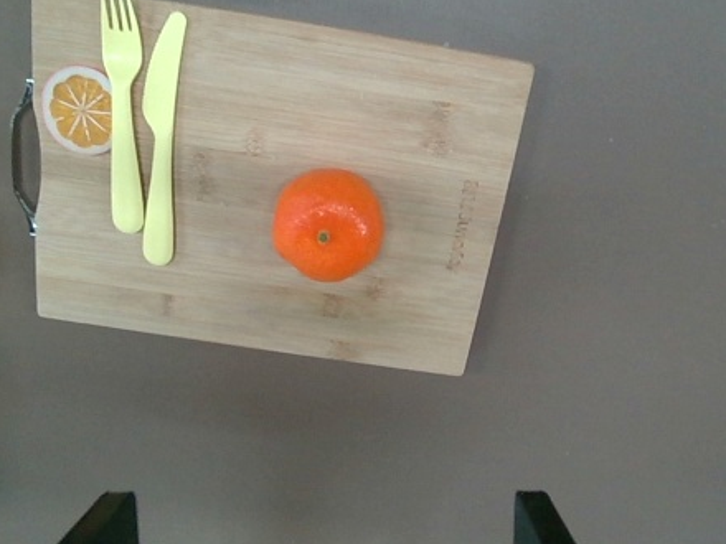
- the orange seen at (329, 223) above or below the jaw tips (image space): Above.
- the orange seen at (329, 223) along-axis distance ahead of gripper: 9.6 in.
